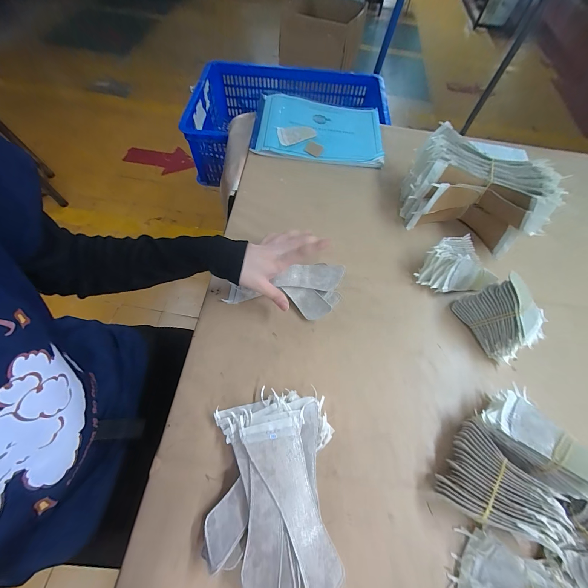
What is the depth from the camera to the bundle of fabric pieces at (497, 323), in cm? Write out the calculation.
Opposite edges: (464, 295), (509, 362)
Real span parallel to the image plane: about 11.8 cm
Span in pixels = sqrt((509 - 464)^2 + (362 - 295)^2) = 81 px
Focal length: about 270 px
Depth = focal length * real span / span in pixels = 270 * 11.8 / 81 = 39.3 cm
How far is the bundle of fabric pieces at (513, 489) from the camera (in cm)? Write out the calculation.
Opposite edges: (455, 434), (577, 548)
Real span parallel to the image plane: about 18.9 cm
Span in pixels = sqrt((577 - 455)^2 + (548 - 434)^2) = 167 px
Depth = focal length * real span / span in pixels = 270 * 18.9 / 167 = 30.6 cm
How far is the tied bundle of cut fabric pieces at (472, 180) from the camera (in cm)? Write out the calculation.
Opposite edges: (410, 169), (548, 222)
Real span parallel to the image plane: about 27.3 cm
Span in pixels = sqrt((548 - 410)^2 + (222 - 169)^2) = 148 px
Depth = focal length * real span / span in pixels = 270 * 27.3 / 148 = 49.8 cm
